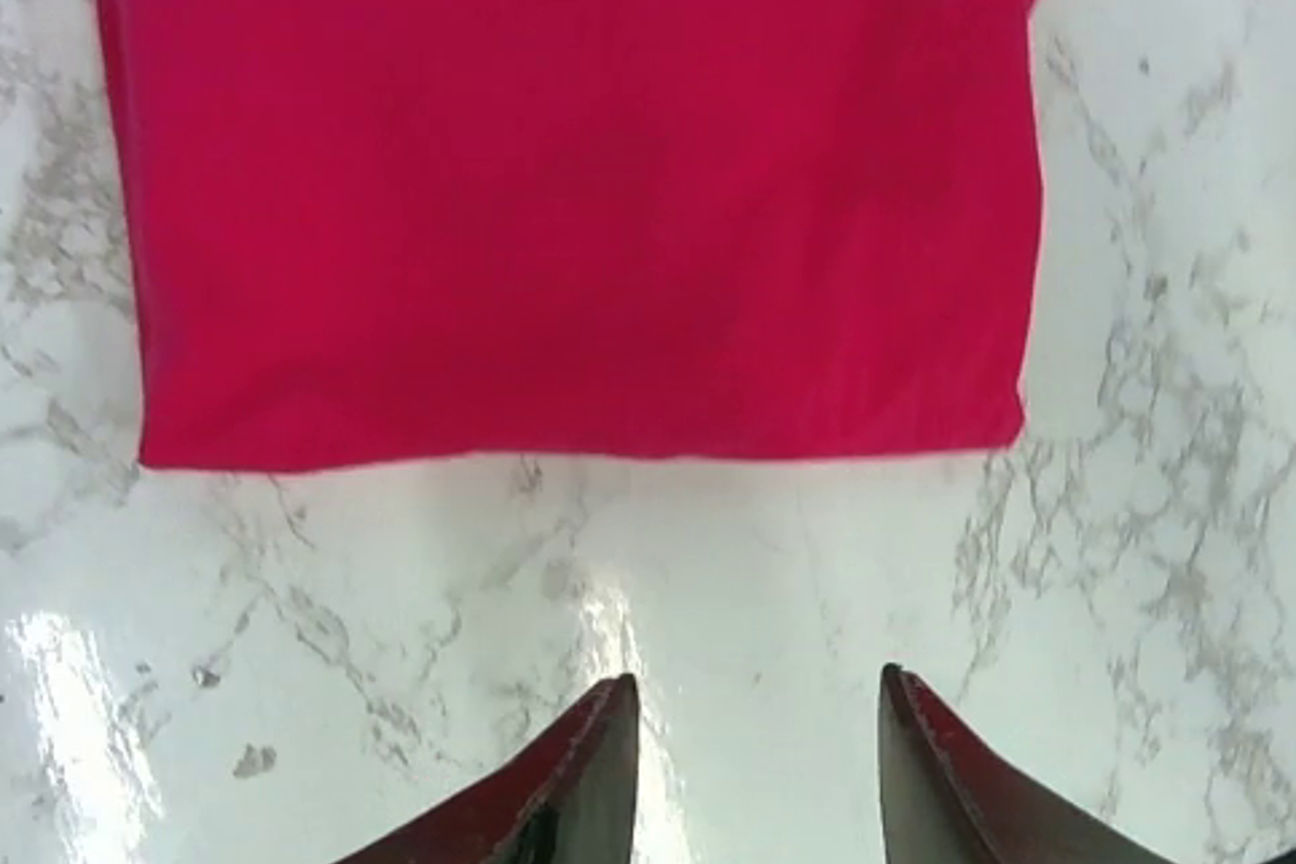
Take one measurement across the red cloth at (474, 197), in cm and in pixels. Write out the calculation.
Real size ≈ 24.7 cm
Edges: (127, 197), (1037, 197)
Apparent size = 1037 − 127 = 910 px
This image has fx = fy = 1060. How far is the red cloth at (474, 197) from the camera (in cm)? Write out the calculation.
Distance = focal length × real size ÷ apparent size = 1060 × 24.7 ÷ 910 = 28.8 cm
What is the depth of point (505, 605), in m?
0.296
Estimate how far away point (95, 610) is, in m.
0.257
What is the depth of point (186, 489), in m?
0.265
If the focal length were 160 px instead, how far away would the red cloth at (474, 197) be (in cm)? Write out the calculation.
Distance = focal length × real size ÷ apparent size = 160 × 24.7 ÷ 910 = 4.3 cm
